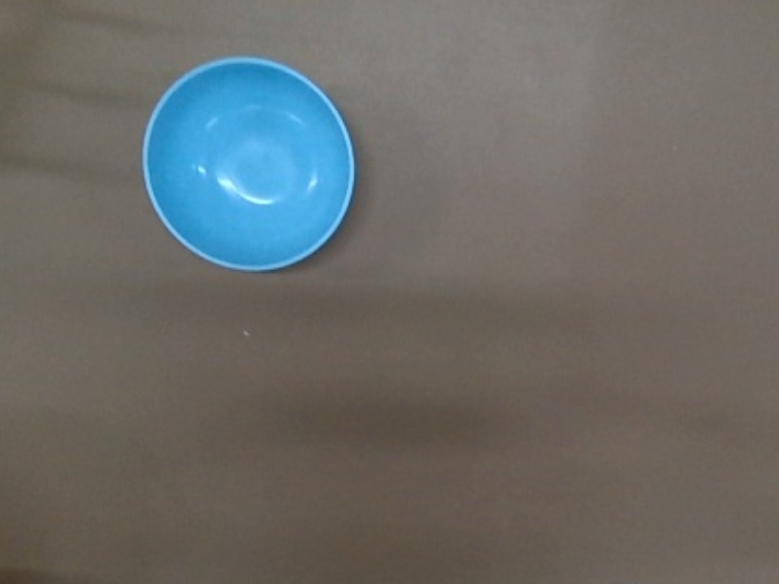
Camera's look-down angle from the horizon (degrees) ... 80
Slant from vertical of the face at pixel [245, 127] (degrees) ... 71
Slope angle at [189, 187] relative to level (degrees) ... 42
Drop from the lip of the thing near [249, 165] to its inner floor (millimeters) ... 37
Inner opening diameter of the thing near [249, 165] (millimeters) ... 125
